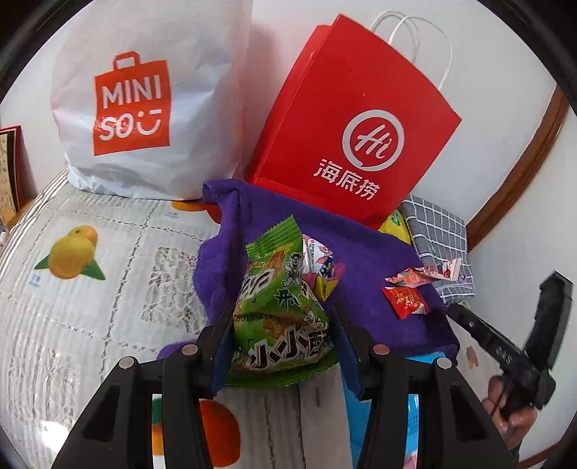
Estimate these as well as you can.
How much distance separates the camera from the point at (422,301) (cm)? Roughly is fine. Reply in plain English.
As far as I can tell, the point at (422,301) is 28 centimetres from the camera.
Of the point at (127,169) and the point at (205,297), which is a longer way from the camera? Reply in plain English.
For the point at (127,169) versus the point at (205,297), the deeper object is the point at (127,169).
At what distance from the camera does the point at (228,151) appear (cm)? Roughly is fine. Reply in plain English.
From where the picture was taken, the point at (228,151) is about 23 centimetres away.
I'm checking: the point at (233,250) further than 10 centimetres from the camera?
Yep
The point at (449,122) or the point at (214,412), which one's closer? Reply in plain English.
Of the two, the point at (214,412) and the point at (449,122), the one nearest the camera is the point at (214,412).
distance from the point at (205,297) to the point at (233,250) (cm)? Roughly is fine. Reply in plain English.
Measured in 3D, the distance from the point at (205,297) to the point at (233,250) is 6 centimetres.
Judging from the image, how far is the point at (228,151) from the point at (127,169) (cm)? Roughly is fine. Reply in plain English.
A straight line from the point at (228,151) to the point at (127,169) would be 12 centimetres long.
